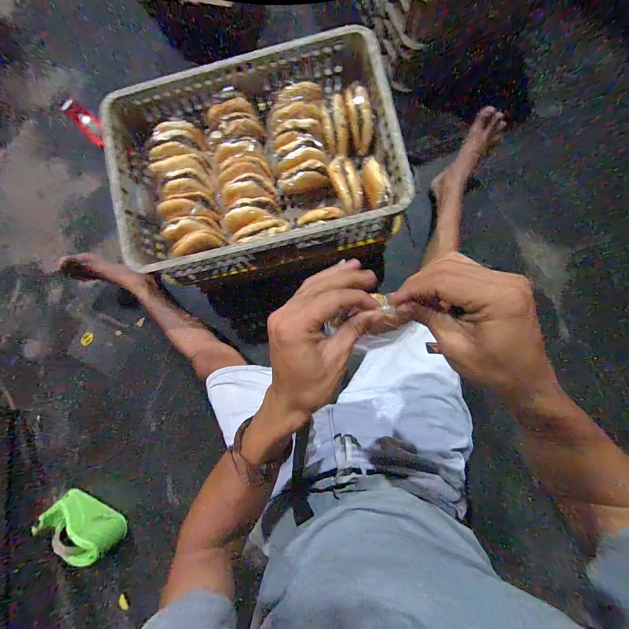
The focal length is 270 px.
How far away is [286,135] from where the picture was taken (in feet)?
2.068

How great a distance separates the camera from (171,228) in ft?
2.040

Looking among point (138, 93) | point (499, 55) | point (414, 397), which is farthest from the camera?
point (138, 93)

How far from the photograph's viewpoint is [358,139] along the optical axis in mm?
628

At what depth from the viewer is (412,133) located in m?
0.720

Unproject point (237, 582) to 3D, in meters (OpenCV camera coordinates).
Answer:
(-0.071, 0.245, 0.247)

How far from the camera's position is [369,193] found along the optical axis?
601mm

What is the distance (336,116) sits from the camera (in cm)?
59.9

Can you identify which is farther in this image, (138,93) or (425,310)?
(138,93)

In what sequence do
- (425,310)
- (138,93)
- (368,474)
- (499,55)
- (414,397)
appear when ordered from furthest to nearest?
(138,93) → (499,55) → (414,397) → (368,474) → (425,310)

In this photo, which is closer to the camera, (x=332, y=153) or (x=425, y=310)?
(x=425, y=310)

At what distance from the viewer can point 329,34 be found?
57.5 centimetres

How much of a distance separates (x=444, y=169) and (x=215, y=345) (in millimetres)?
766

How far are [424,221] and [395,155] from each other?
0.931 feet

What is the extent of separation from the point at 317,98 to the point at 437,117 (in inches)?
11.95

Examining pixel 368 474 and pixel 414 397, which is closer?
pixel 368 474

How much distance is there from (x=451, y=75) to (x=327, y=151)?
1.051 ft

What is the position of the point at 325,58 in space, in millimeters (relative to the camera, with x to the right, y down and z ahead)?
(25, -570, 602)

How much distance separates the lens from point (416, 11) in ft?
1.849

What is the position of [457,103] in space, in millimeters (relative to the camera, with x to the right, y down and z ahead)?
(334, -494, 632)

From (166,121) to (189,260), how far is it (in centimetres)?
34.9

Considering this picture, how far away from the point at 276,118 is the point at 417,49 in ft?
1.160

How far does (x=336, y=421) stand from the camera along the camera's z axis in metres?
0.505
